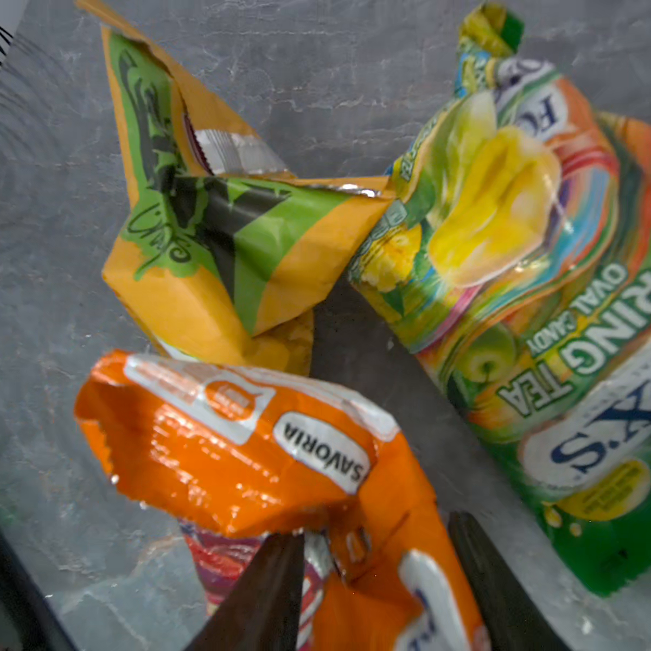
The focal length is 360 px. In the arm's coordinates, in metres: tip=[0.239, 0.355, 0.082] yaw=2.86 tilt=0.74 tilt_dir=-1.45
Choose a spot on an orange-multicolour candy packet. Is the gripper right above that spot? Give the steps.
Orange-multicolour candy packet: at (231, 451)
Going straight down, the gripper lands at: (430, 482)
Gap right in the picture ≈ -0.019 m
Gap up in the picture ≈ 0.022 m
Picture right, in the arm's axes = (cos(yaw), sin(yaw)) = (cos(2.86), sin(2.86)) = (-0.961, 0.278)
Picture up, in the arm's axes = (-sin(yaw), cos(yaw)) = (-0.278, -0.961)
Move = gap right * picture right + gap up * picture up = -0.019 * (-0.961, 0.278) + 0.022 * (-0.278, -0.961) = (0.012, -0.026) m
Goal = tip + move = (0.239, 0.355) + (0.012, -0.026) = (0.251, 0.329) m
Length of the move = sqrt(0.012^2 + (-0.026)^2) = 0.029 m
Lined up (within 0.02 m)? 0.029 >= 0.02, so no
